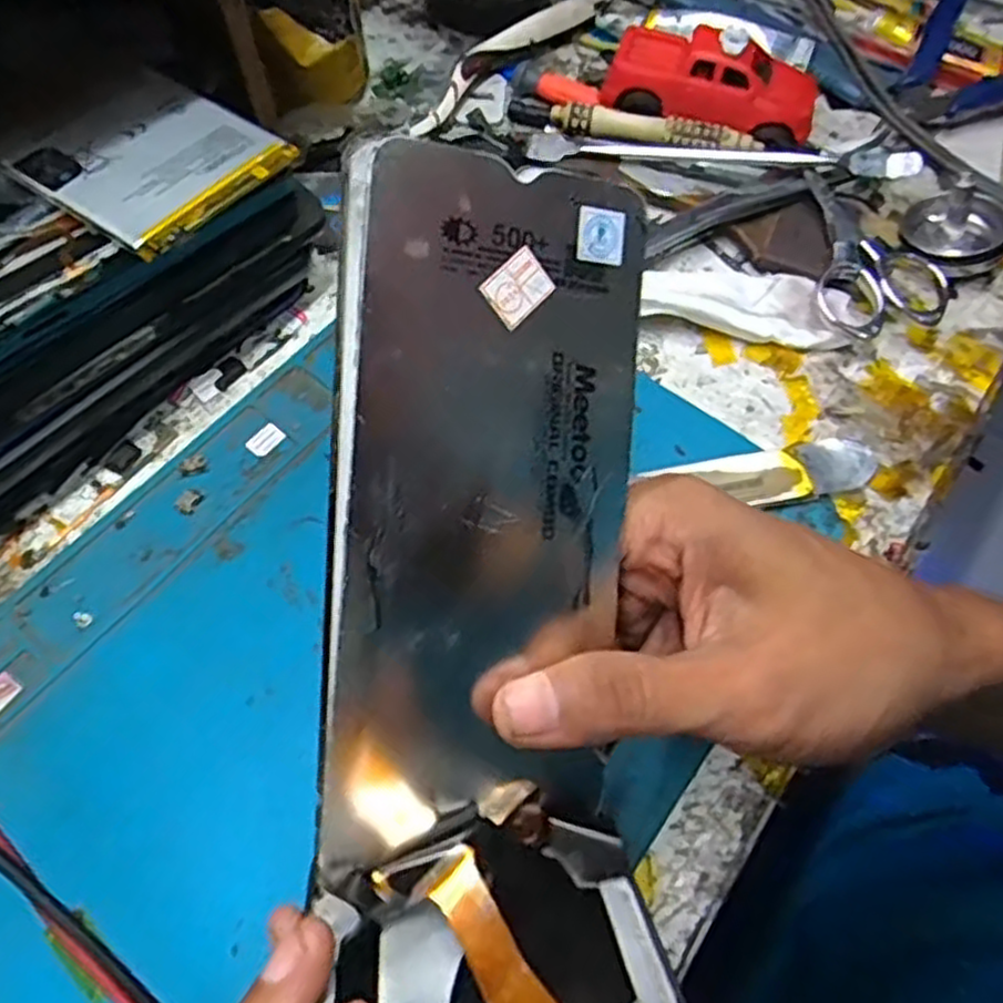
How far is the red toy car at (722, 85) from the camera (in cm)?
36.7
